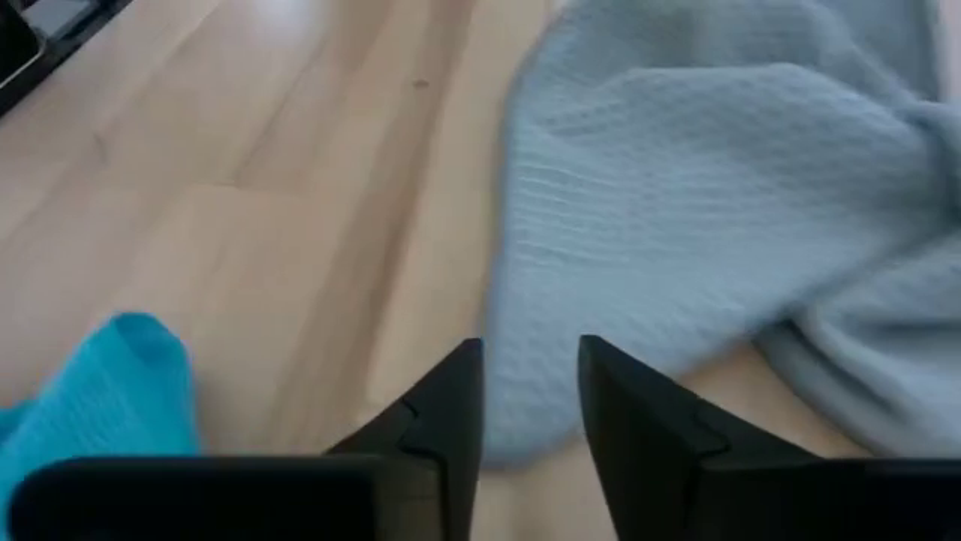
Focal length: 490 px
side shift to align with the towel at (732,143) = 0.084 metres right.
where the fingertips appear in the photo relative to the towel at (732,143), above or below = Below.
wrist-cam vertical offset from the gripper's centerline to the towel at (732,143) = 0.038 metres up.
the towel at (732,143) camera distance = 0.183 metres.
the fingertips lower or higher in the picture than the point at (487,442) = Higher.
